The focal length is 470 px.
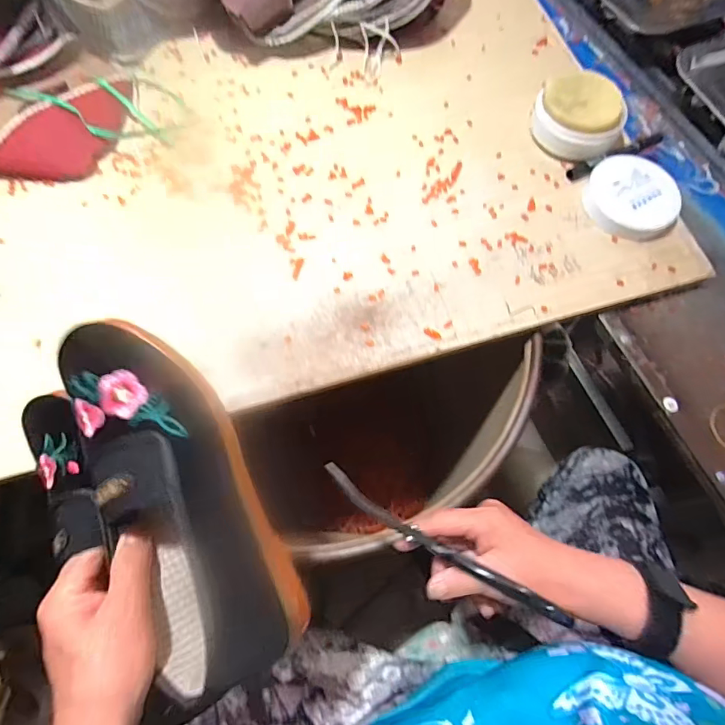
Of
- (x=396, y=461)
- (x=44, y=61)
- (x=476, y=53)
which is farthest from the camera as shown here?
(x=396, y=461)

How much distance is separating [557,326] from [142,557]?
94.9cm

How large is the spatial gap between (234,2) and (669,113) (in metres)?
0.578

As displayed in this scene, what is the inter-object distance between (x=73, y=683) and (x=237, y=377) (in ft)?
0.857

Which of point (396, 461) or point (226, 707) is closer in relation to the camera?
point (226, 707)

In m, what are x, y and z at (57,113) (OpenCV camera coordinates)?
(-0.339, -0.276, 0.517)

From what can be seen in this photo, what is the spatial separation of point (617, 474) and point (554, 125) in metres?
0.433

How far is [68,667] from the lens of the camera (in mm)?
245

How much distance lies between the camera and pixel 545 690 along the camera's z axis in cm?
25.5

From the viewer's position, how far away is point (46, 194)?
51.6cm

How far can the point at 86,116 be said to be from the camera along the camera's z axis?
534 millimetres

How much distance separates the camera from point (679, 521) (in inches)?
34.05

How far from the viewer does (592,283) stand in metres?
0.512

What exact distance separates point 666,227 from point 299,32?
0.505m

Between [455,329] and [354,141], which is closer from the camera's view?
[455,329]

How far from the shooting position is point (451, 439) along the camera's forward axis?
0.974m

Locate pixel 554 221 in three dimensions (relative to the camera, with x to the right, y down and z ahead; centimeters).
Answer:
(22.3, -16.4, 54.1)

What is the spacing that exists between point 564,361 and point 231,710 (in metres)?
0.894

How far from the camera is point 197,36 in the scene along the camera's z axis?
608 mm

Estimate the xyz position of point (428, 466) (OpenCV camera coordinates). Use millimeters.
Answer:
(140, 219, 981)

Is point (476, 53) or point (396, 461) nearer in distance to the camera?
point (476, 53)

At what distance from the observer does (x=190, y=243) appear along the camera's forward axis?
19.57 inches

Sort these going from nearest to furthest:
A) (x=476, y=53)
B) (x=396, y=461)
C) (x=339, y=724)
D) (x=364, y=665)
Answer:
(x=339, y=724) → (x=364, y=665) → (x=476, y=53) → (x=396, y=461)
